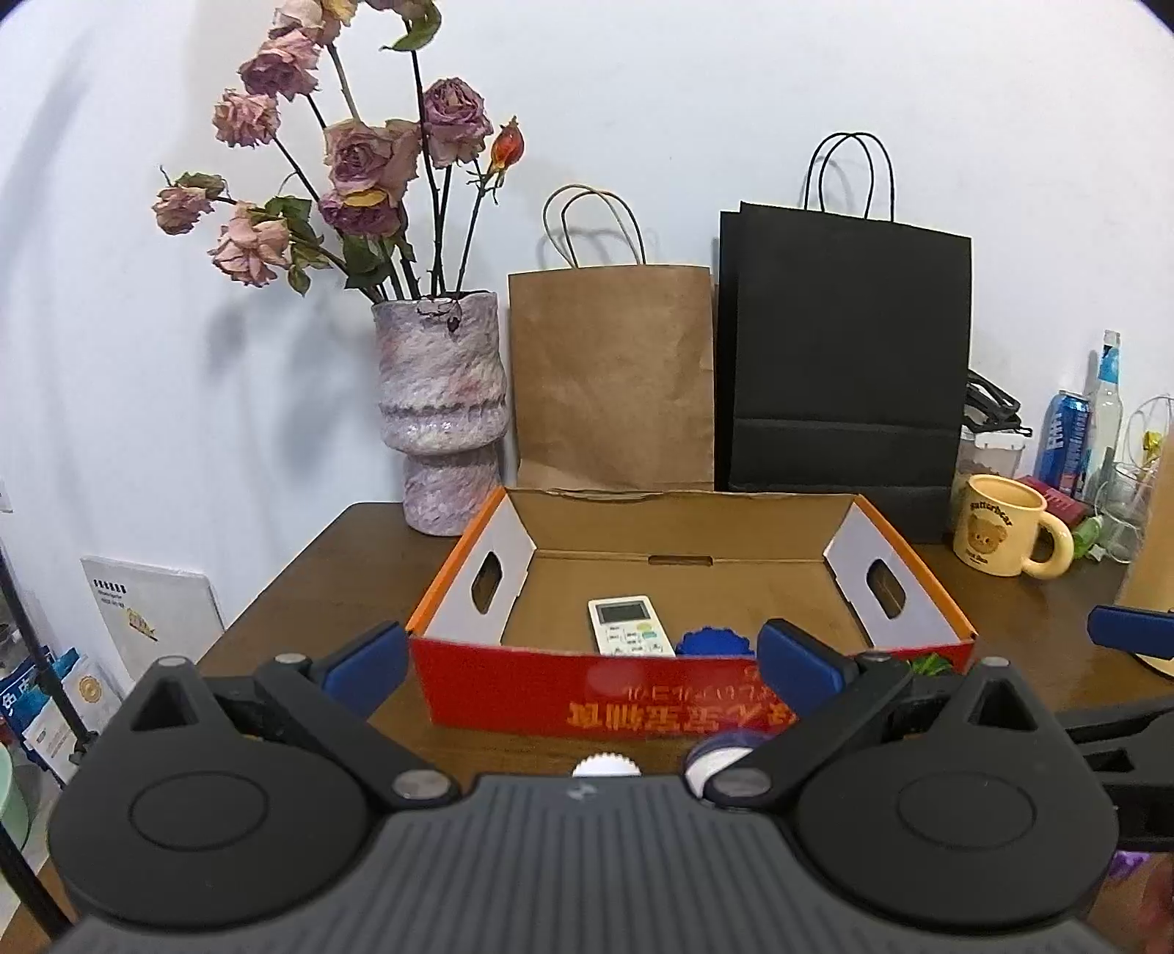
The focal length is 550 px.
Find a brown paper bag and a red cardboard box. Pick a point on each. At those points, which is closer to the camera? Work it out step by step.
Brown paper bag: at (609, 349), depth: about 52.2 cm
Red cardboard box: at (483, 597), depth: about 39.1 cm
Depths: 39.1 < 52.2
Closer: red cardboard box
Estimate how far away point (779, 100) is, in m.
0.459
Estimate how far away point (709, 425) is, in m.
0.531
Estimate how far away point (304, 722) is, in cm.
7.0
